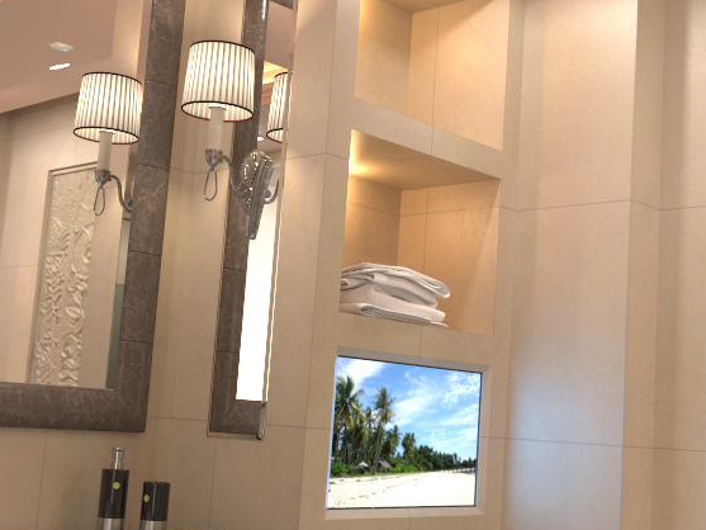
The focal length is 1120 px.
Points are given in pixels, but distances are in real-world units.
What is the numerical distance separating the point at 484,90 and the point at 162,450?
135 cm

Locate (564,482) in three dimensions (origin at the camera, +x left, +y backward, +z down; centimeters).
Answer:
(-56, -294, 57)

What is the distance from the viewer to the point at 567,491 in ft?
9.63

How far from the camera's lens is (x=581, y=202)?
9.96ft

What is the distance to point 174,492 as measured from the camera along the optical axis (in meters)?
2.86

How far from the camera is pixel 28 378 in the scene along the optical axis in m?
2.60

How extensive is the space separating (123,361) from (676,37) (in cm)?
172

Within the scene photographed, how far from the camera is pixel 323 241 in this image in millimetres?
2630

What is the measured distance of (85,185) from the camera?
8.96 feet

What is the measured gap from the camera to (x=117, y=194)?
9.16ft

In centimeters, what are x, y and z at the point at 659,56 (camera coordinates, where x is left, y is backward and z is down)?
(-85, -307, -58)

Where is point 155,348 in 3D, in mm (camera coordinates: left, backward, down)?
(500, -2875, 210)

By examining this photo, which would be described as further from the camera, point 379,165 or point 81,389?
point 379,165

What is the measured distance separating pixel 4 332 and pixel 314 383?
2.31ft

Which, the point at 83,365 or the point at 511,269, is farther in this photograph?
the point at 511,269

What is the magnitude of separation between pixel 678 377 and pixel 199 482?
49.7 inches

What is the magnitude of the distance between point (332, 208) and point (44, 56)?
0.76 m

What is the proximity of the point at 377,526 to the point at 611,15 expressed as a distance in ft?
4.94

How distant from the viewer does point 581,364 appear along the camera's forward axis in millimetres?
2960

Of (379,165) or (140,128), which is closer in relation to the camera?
(140,128)

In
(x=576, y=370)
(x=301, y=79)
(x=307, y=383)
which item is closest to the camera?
(x=307, y=383)

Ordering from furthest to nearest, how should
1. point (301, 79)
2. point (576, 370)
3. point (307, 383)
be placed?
point (576, 370), point (301, 79), point (307, 383)

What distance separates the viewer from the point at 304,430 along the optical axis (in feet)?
8.41
